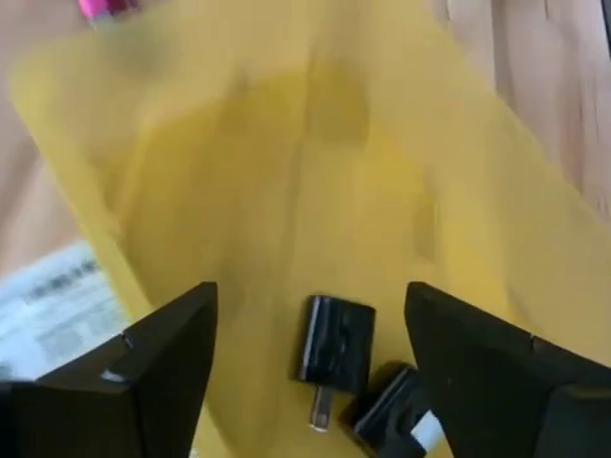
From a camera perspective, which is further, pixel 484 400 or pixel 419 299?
pixel 419 299

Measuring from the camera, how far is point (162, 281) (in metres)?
0.204

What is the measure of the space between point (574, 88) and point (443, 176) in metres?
0.140

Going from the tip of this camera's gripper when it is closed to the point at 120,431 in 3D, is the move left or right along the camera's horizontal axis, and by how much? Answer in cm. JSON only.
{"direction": "left", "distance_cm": 2.9}

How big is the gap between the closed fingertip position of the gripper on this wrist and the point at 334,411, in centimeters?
11.2

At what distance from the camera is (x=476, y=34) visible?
1.006 ft

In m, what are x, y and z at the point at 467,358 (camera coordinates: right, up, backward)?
(0.030, -0.024, -0.078)

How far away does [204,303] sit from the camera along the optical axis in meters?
0.090

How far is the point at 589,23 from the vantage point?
33.5 cm

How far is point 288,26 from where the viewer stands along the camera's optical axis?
9.07 inches

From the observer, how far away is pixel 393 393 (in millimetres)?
176

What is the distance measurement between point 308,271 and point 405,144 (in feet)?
0.341

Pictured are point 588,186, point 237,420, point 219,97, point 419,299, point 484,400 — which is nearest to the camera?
point 484,400

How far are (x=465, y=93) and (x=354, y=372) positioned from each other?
0.147m

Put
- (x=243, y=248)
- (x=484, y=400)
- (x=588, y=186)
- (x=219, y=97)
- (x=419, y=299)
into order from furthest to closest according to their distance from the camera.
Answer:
1. (x=588, y=186)
2. (x=219, y=97)
3. (x=243, y=248)
4. (x=419, y=299)
5. (x=484, y=400)

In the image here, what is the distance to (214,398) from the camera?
19.1 centimetres

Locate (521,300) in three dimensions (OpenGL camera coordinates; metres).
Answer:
(0.123, -0.041, -0.241)

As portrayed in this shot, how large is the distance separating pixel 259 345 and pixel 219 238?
0.059m

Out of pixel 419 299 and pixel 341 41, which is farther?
pixel 341 41

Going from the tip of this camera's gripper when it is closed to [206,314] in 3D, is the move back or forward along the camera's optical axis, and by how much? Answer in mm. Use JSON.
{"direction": "back", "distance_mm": 19}

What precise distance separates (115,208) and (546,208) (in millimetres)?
219

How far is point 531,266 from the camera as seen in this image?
23.4cm

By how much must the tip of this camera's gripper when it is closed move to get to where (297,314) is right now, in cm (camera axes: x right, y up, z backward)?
(-0.9, -2.4, -10.4)

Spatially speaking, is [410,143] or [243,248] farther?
[410,143]

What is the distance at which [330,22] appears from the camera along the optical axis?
244 millimetres

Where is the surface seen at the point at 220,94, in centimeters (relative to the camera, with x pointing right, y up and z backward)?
(-5.1, 8.1, -24.6)

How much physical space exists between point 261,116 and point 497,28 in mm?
198
